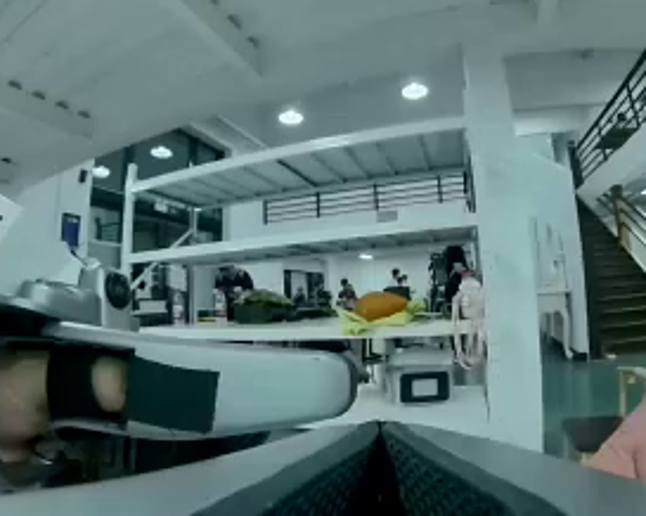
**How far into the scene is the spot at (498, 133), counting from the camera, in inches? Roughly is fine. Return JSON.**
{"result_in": 67}

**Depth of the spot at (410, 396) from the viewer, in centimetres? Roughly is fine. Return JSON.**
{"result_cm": 154}

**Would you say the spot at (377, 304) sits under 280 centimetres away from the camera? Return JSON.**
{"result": true}

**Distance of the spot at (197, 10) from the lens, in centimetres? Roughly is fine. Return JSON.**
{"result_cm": 174}

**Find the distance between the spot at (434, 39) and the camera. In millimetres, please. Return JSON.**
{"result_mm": 1954}

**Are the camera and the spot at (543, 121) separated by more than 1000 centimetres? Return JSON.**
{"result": false}

